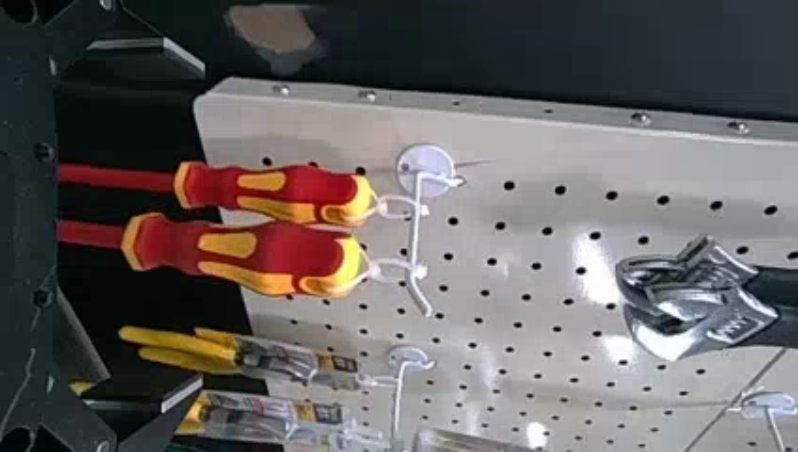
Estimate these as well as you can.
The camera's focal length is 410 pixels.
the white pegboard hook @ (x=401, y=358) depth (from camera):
33.7 cm.
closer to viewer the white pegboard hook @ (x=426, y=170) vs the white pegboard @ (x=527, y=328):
The white pegboard hook.
